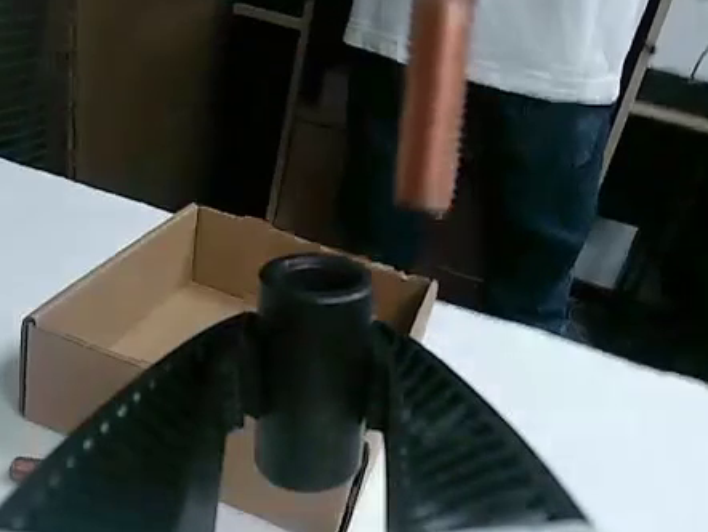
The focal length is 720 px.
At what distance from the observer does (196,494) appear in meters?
0.097

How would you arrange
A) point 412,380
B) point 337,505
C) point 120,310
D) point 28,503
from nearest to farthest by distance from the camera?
point 28,503
point 412,380
point 337,505
point 120,310

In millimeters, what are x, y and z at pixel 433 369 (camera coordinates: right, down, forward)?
(13, 17, 121)

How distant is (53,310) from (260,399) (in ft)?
0.726

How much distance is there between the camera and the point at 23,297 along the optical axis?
403 mm

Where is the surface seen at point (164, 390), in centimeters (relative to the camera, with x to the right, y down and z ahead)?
(-3.0, 1.9, 11.3)

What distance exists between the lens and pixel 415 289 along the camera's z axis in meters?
0.449

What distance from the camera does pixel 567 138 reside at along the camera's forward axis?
3.165ft

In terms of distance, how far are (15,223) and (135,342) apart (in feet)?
0.488

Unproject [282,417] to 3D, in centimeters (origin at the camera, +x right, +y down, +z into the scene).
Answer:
(-1.3, 2.8, 13.3)

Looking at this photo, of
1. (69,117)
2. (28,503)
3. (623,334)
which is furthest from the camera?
(623,334)

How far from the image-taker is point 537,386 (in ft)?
1.437

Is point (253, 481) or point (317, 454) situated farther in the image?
point (253, 481)

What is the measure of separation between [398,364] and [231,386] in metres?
0.028

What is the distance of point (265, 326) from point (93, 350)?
19.3cm

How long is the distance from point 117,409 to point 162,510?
25 mm

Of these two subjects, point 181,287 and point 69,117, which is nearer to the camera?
point 181,287

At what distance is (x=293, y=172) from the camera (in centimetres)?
135.8

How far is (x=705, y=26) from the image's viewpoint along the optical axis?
181.1 cm

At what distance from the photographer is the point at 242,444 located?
30.0 centimetres

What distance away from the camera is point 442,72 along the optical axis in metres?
0.108

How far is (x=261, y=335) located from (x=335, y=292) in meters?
0.017

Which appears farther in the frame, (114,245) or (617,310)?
(617,310)
